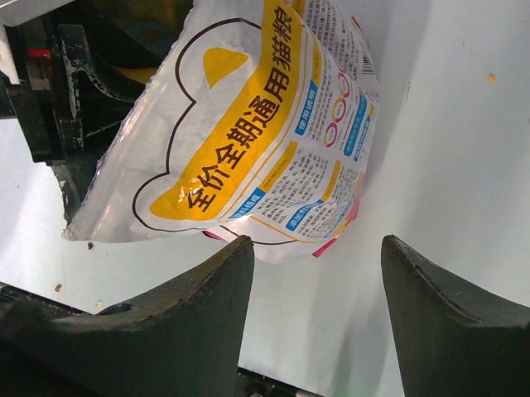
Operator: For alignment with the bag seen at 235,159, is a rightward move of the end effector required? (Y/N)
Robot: N
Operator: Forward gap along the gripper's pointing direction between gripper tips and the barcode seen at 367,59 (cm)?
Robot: approx. 21.3 cm
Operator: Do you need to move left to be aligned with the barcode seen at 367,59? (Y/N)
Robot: N
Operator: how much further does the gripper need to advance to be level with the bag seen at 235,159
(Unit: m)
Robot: approx. 0.071 m
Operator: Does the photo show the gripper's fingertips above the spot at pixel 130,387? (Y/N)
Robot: Y
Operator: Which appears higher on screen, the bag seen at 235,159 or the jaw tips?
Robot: the bag seen at 235,159
